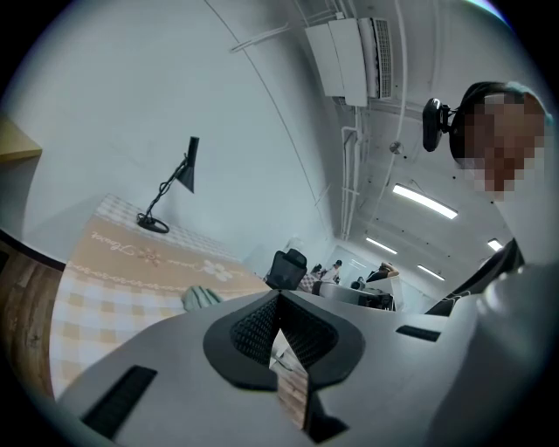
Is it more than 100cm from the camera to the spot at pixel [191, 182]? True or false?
False.
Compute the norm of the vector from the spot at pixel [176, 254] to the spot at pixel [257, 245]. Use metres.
1.133m.
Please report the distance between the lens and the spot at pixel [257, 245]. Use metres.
1.610m.
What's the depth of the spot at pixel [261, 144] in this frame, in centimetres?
107.9cm.
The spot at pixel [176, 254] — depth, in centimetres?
50.2cm.
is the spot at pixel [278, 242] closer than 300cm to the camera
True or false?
True.
